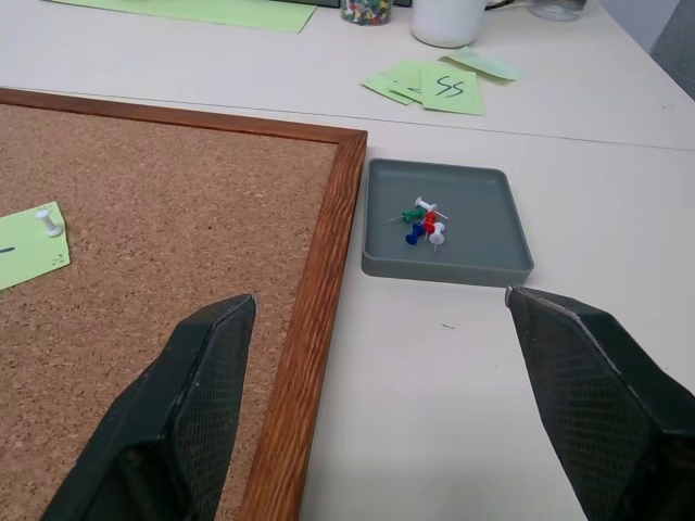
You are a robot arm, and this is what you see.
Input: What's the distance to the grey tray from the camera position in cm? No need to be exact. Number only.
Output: 25
